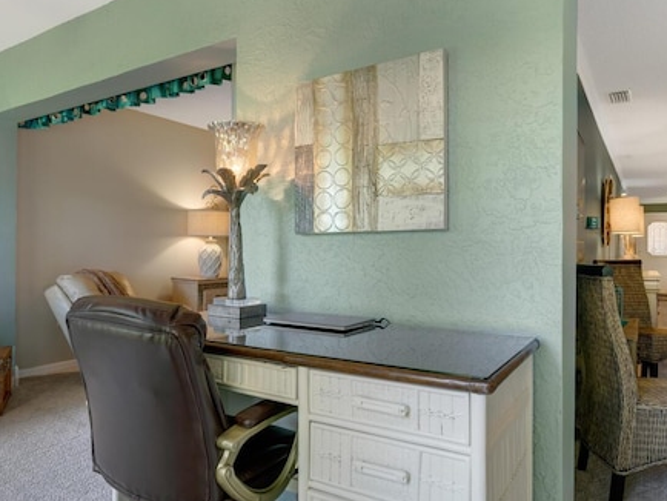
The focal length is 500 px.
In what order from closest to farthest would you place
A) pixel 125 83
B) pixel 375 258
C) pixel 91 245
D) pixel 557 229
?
pixel 557 229
pixel 375 258
pixel 125 83
pixel 91 245

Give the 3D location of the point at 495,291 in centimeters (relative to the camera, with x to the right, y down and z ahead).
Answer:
(54, 14, 175)

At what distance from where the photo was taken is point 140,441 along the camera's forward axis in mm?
1359

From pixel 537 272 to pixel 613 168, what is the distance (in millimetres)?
6674

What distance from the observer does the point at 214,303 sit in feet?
6.46

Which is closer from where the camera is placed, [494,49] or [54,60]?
[494,49]

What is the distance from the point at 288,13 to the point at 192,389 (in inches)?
65.5

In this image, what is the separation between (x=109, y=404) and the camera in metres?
1.40

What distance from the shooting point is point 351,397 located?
1.33 meters

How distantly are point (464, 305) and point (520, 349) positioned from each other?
34cm

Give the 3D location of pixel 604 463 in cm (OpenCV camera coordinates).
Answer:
(132, 104, 261)

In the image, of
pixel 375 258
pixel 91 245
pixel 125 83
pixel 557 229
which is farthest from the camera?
pixel 91 245

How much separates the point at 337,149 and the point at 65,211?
337cm

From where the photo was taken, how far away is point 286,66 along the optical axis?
2.18 m

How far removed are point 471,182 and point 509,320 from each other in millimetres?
484

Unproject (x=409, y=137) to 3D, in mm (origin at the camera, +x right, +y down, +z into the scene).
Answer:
(274, -417, 1889)

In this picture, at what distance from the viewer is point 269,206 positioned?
2259mm

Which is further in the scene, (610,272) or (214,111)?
(214,111)

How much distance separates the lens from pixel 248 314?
6.31 ft

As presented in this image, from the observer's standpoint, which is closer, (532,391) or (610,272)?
(532,391)

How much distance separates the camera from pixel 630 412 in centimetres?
227

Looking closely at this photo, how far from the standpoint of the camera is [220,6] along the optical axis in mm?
2361

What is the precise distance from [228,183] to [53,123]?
98.4 inches
